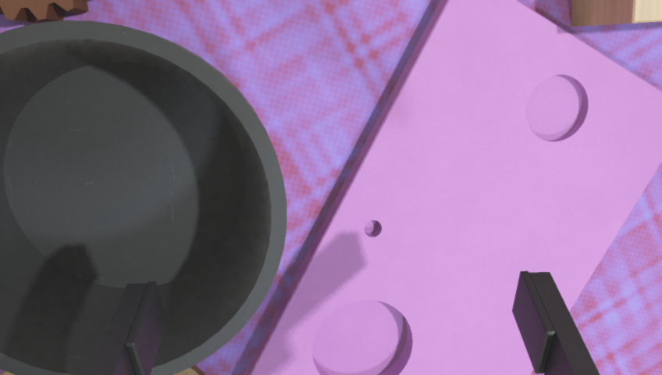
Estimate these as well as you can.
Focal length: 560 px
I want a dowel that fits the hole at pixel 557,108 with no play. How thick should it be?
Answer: ~24 mm
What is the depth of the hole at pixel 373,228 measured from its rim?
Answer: ~4 mm
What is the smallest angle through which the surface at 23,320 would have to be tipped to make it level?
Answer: ~86°
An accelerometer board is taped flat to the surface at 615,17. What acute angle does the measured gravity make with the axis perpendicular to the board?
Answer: ~90°
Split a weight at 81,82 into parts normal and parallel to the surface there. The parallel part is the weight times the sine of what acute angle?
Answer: ~0°
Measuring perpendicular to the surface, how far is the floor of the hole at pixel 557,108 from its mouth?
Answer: ~4 mm
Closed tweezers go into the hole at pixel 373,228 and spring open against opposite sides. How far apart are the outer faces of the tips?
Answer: ~7 mm
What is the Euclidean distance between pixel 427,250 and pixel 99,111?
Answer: ~125 mm
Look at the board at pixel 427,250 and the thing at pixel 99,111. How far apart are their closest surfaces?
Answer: ~22 mm
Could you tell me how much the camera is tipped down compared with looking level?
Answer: ~73°
